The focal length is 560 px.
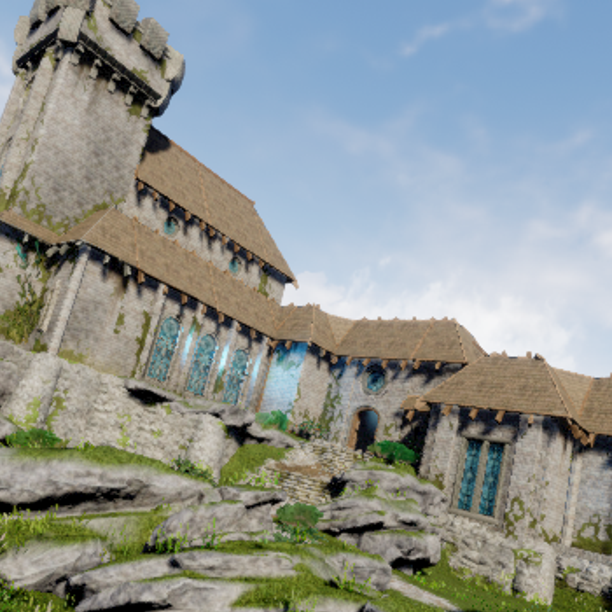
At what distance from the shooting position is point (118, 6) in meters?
31.3

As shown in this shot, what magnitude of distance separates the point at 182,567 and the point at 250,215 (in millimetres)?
33741

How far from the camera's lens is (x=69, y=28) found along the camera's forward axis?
97.6 feet

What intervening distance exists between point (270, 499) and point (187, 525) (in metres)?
4.07

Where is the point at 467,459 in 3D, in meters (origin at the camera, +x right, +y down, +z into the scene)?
(7.70, 7.53, 27.62)

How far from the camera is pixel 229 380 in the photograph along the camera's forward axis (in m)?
34.8

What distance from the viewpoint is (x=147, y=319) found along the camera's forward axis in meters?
30.0

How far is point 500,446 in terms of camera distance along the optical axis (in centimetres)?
2697

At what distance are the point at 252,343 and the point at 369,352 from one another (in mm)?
7566

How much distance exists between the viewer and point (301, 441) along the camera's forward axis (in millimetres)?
32464

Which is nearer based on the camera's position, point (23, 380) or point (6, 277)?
point (23, 380)

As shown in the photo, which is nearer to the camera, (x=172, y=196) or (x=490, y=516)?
(x=490, y=516)

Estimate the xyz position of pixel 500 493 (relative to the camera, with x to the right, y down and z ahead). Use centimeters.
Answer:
(873, 865, 2595)

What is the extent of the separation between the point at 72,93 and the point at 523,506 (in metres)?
30.5

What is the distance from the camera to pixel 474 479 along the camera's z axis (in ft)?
88.7

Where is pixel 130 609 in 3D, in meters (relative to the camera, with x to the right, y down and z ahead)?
(-3.82, 6.60, 11.27)

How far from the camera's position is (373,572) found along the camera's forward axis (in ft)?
47.1

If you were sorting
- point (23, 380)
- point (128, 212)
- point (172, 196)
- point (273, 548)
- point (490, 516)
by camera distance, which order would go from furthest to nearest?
1. point (172, 196)
2. point (128, 212)
3. point (490, 516)
4. point (23, 380)
5. point (273, 548)

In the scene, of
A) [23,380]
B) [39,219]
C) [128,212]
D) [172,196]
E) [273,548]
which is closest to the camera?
[273,548]

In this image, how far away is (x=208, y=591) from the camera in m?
11.3

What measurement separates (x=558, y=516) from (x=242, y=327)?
20.0 metres

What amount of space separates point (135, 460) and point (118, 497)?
123cm
